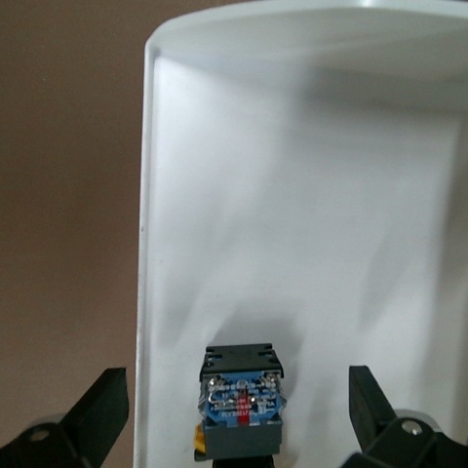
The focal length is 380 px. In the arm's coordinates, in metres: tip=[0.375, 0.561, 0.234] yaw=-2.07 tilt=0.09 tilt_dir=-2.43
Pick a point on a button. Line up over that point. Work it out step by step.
Button: pixel (242, 400)
Spot straight below the gripper: (237, 372)
Offset right in the picture ~ 0.002 m
Offset up in the picture ~ -0.008 m
Picture right, in the arm's axes = (cos(yaw), sin(yaw)) = (cos(-2.07), sin(-2.07)) = (-0.479, -0.878)
Picture up, in the arm's axes = (-sin(yaw), cos(yaw)) = (0.878, -0.479)
Move = offset right * picture right + offset up * picture up = 0.002 * (-0.479, -0.878) + (-0.008) * (0.878, -0.479) = (-0.008, 0.002) m
New position = tip + move = (0.375, 0.561) + (-0.008, 0.002) = (0.367, 0.563) m
Distance to move = sqrt((-0.008)**2 + 0.002**2) = 0.008 m
Lined up before moving (within 0.02 m)? 0.008 < 0.02, so yes
